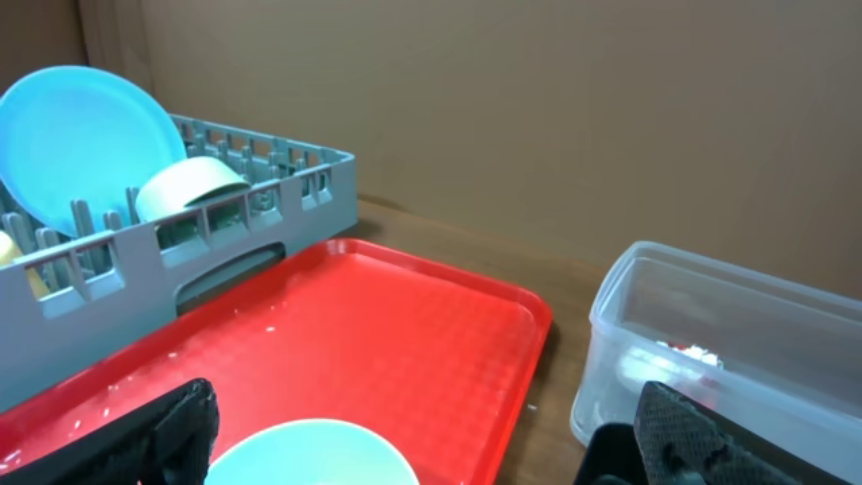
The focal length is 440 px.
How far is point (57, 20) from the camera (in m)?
0.780
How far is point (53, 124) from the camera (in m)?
0.431
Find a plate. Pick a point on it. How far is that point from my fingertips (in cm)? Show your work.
Where the fingertips would meet: at (425, 401), depth ≈ 9.5 cm
Plate: at (90, 139), depth ≈ 46.2 cm
Forward = object depth - fingertip depth = 46.2 - 9.5 = 36.7 cm
Right of the fingertips ≈ -35.8 cm
Down from the fingertips ≈ -14.4 cm
Total distance = √(forward² + right² + down²) = √(36.7² + (-35.8)² + (-14.4)²) = 53.3 cm
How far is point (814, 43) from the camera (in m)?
0.425
